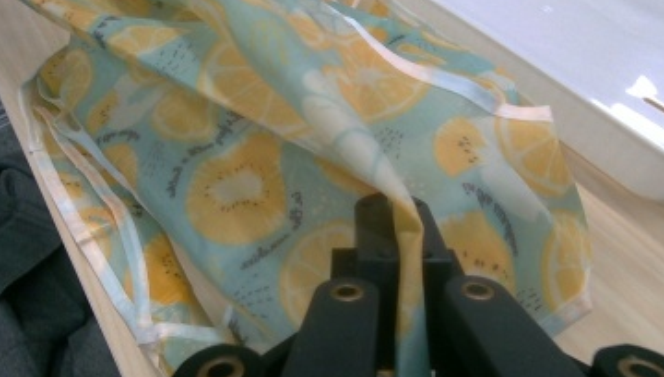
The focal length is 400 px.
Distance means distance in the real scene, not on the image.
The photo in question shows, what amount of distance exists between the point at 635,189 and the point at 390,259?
19.4cm

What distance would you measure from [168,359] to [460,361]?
0.482ft

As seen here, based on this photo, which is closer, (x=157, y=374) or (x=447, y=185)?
(x=447, y=185)

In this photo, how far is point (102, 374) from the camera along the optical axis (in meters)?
0.249

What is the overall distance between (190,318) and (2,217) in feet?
0.644

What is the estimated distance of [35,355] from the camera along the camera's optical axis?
0.795 feet

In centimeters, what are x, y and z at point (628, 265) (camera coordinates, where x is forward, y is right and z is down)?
(18.9, 14.6, 3.8)

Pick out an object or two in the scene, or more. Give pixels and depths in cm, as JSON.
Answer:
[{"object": "cloth", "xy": [401, 218], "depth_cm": 8.9}]

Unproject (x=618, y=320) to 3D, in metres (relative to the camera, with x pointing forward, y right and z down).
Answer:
(0.175, 0.132, 0.061)

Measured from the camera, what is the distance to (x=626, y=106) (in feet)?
0.797

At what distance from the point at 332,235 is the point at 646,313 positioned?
0.522 ft

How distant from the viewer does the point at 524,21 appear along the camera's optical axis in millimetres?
292

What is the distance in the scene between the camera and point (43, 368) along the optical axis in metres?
0.241

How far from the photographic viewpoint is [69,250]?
20.5 centimetres

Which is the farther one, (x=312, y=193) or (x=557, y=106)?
(x=557, y=106)

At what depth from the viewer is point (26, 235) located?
10.98 inches

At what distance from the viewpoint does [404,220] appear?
0.290 ft

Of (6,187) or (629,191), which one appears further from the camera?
(6,187)
